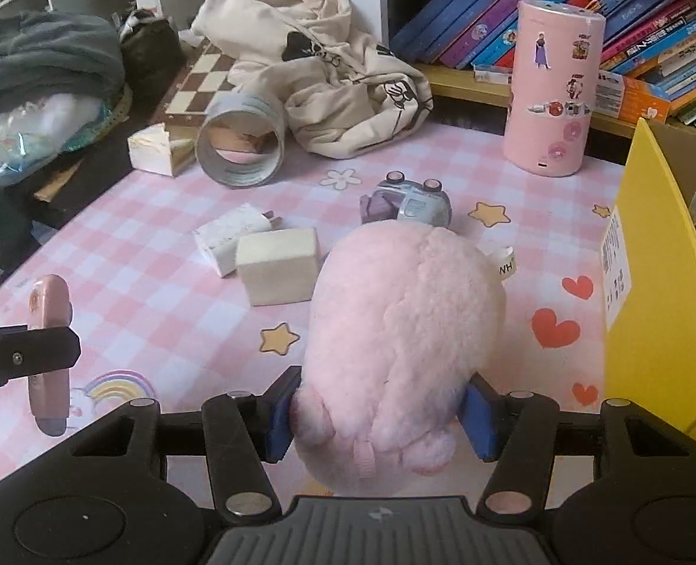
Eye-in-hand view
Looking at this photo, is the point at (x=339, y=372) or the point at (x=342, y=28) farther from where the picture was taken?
point at (x=342, y=28)
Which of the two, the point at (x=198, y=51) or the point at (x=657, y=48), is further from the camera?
point at (x=198, y=51)
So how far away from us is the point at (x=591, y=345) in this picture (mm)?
253
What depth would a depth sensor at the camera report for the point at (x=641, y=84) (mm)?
394
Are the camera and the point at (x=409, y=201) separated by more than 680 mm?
no
